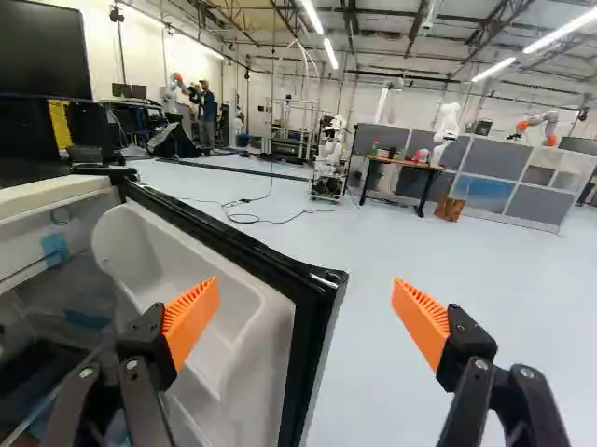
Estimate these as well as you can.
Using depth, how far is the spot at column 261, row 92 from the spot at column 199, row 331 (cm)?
846.1 cm
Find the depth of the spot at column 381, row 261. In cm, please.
199.9 cm
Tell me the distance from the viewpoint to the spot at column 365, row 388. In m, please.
0.941 m
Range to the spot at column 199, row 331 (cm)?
15.1 cm
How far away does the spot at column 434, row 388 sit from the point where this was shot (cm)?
98.6 cm
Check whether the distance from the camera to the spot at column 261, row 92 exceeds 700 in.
no
